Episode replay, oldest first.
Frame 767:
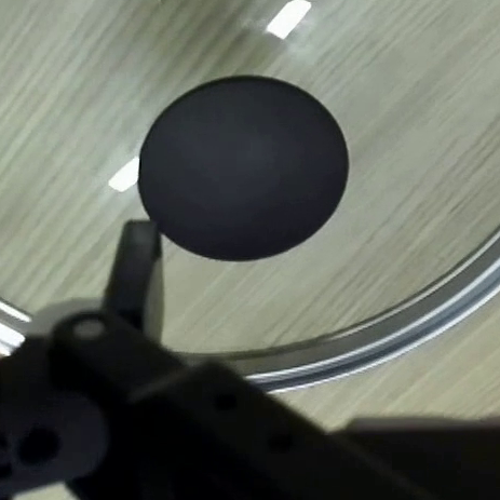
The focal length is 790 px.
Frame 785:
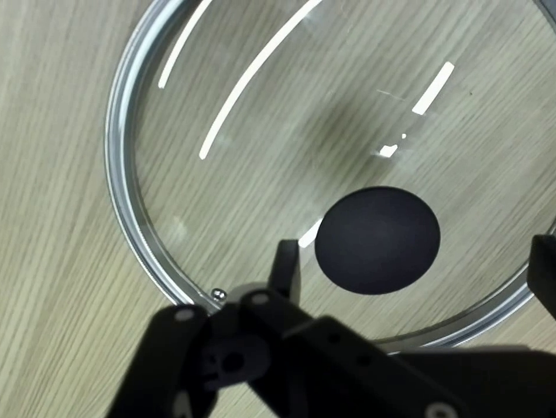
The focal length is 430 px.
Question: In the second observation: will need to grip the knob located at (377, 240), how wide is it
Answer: It measures about 57mm.

